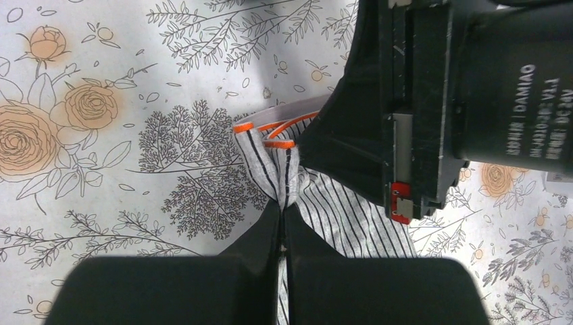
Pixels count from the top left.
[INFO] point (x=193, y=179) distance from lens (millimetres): 185
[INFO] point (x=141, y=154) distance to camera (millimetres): 175
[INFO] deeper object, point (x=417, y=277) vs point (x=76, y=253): point (x=76, y=253)
